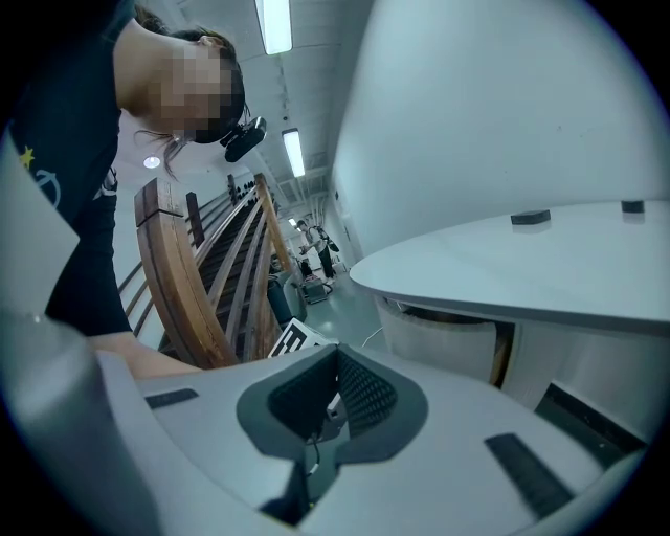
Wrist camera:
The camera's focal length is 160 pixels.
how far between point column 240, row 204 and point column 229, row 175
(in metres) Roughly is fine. ~4.2 m
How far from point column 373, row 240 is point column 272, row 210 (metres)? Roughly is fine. ~1.6 m
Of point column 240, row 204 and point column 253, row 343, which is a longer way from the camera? point column 240, row 204
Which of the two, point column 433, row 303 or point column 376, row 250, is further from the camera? point column 376, row 250
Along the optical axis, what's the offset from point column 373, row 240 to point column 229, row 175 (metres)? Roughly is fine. ~1.9 m
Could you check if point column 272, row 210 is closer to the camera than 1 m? nope
